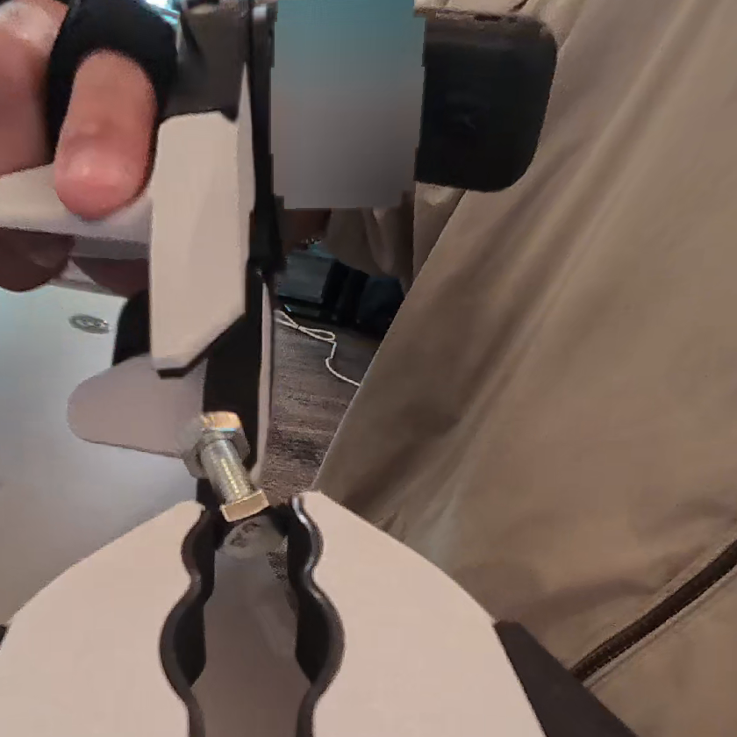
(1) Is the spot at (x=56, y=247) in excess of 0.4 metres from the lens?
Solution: No.
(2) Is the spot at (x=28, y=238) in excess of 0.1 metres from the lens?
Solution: Yes.
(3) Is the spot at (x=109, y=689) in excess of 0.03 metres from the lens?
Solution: Yes.
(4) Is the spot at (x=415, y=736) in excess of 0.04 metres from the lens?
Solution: Yes.
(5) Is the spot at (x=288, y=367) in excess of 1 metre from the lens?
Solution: Yes.
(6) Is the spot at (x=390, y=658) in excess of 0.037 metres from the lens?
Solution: Yes.
